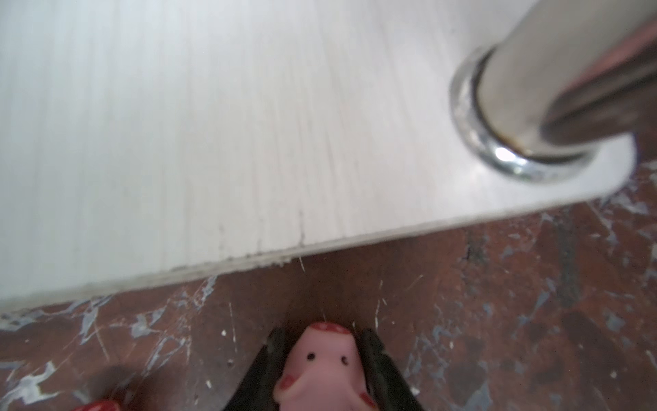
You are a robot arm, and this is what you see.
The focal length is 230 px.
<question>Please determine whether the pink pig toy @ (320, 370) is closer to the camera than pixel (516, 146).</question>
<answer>No</answer>
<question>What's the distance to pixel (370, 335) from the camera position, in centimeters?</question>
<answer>8.6</answer>
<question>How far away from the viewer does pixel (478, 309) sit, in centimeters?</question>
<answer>10.2</answer>
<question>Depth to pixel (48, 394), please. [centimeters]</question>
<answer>9.5</answer>
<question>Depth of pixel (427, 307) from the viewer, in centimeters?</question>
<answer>10.2</answer>
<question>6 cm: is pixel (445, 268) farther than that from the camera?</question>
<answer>Yes</answer>
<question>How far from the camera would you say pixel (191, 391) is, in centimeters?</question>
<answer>9.5</answer>
